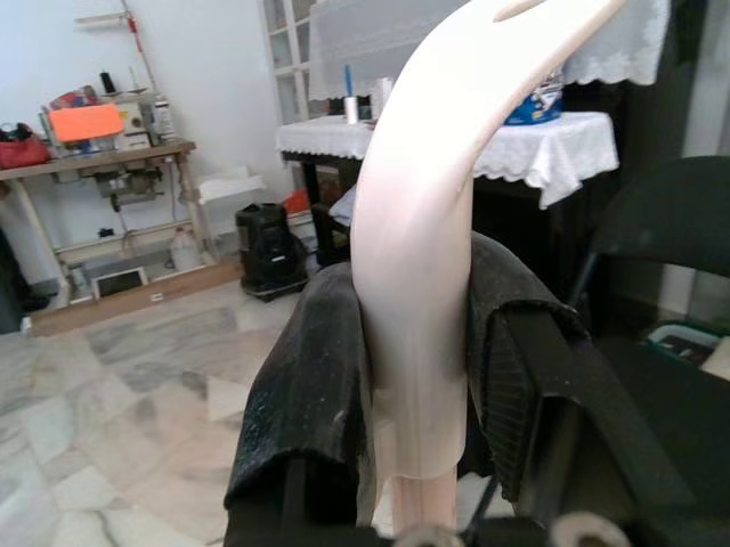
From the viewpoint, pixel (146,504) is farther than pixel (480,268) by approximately 0.98 m.
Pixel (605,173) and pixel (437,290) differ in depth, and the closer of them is pixel (437,290).
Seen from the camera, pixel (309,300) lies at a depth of 0.08 m.
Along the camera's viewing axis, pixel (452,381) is 0.09 m out.
